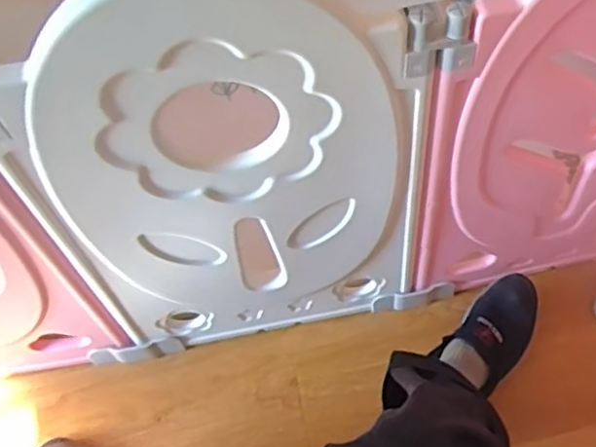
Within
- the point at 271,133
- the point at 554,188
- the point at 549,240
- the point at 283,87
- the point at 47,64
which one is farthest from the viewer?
the point at 549,240

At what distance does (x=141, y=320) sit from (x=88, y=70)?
16.63 inches

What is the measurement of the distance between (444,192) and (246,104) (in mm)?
270

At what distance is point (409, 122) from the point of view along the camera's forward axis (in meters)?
0.623

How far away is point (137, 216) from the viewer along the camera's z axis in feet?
2.226

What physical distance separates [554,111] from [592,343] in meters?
0.405

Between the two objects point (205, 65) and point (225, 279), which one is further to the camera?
point (225, 279)

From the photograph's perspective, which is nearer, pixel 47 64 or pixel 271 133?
pixel 47 64

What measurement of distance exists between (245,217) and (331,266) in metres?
0.164

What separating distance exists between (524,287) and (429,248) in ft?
0.498

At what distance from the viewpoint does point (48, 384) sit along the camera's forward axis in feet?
3.017

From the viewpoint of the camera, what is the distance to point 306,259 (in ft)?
2.643

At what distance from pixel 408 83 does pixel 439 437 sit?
30.8 cm

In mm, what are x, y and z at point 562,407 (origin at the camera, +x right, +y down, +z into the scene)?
(365, 255, 853)

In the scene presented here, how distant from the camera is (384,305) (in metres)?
0.939

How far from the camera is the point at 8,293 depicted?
0.791m

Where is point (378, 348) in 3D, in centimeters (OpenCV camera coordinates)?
(11.7, 17.9, 91.8)

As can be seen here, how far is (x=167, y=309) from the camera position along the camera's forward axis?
0.852 metres

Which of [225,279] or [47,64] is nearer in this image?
[47,64]

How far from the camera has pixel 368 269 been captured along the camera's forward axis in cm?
85.3

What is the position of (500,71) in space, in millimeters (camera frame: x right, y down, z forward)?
(190, -143, 578)

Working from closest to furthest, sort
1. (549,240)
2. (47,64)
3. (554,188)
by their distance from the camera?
(47,64) → (554,188) → (549,240)

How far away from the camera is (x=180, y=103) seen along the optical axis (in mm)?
562
